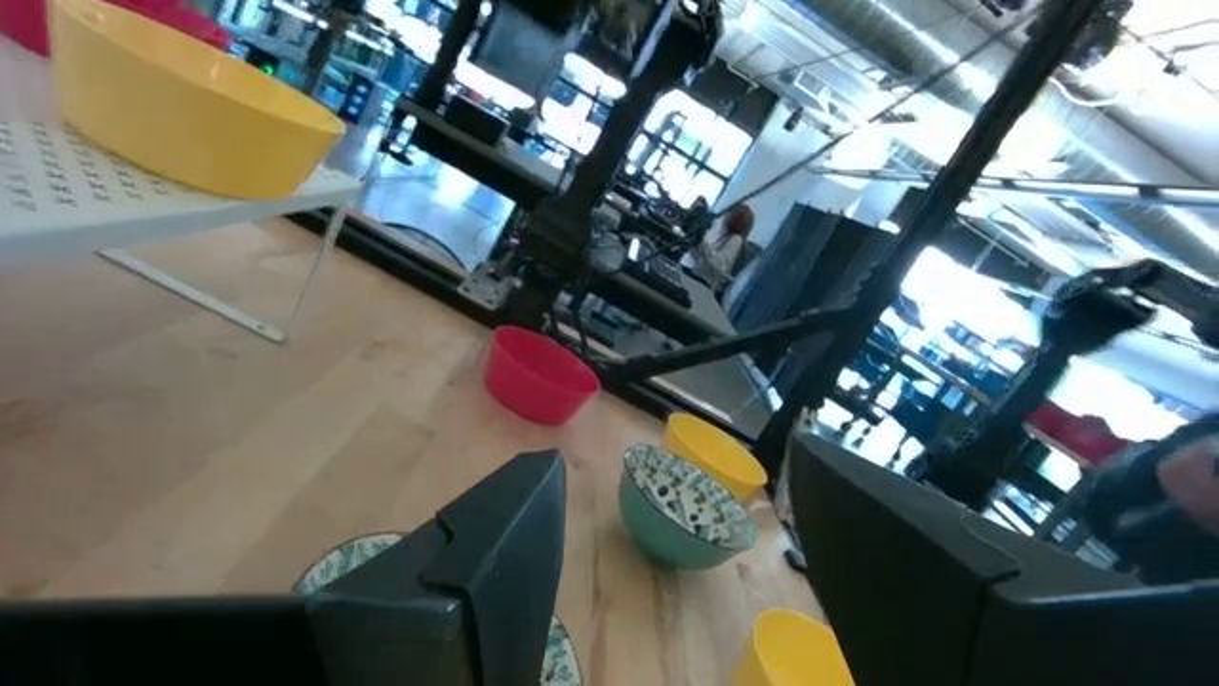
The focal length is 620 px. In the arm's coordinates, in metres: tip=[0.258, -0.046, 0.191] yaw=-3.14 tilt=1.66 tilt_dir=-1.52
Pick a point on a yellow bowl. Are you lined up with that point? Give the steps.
Yellow bowl: at (172, 103)
Going straight down, the gripper lands: below the image
Gap right in the image ≈ -0.201 m
Gap up in the image ≈ 0.156 m
Image right, in the arm's axes = (cos(yaw), sin(yaw)) = (cos(-3.14), sin(-3.14)) = (-1.000, -0.002)
Image up, in the arm's axes = (-sin(yaw), cos(yaw)) = (0.002, -1.000)
Move = gap right × image right + gap up × image up = -0.201 × (-1.000, -0.002) + 0.156 × (0.002, -1.000) = (0.201, -0.156) m
Goal = tip + move = (0.258, -0.046) + (0.201, -0.156) = (0.459, -0.202) m
Distance to move = √(0.201² + (-0.156)²) = 0.254 m
Lined up (within 0.02 m)? 0.254 ≥ 0.02, so no
